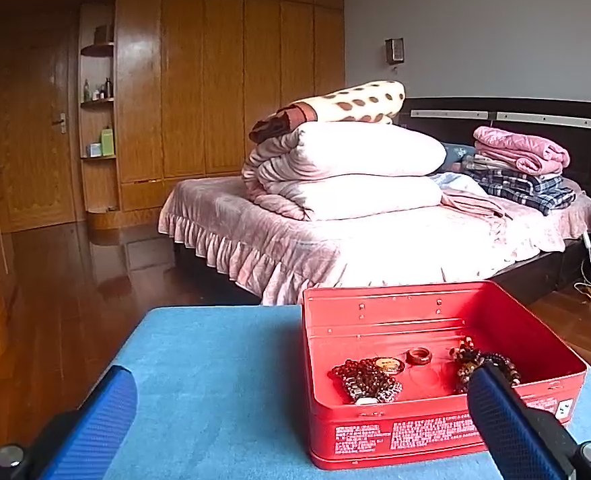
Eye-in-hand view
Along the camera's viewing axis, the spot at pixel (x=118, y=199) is 10 feet out.
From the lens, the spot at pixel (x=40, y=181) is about 11 feet away.
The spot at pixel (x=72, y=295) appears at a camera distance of 6 feet.
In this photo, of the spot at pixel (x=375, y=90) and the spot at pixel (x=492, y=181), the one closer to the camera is the spot at pixel (x=375, y=90).
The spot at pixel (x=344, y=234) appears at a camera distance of 4 feet.
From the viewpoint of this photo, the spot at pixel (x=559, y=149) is 5 feet away.
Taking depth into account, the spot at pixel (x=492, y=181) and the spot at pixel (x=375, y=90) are 3 feet apart.
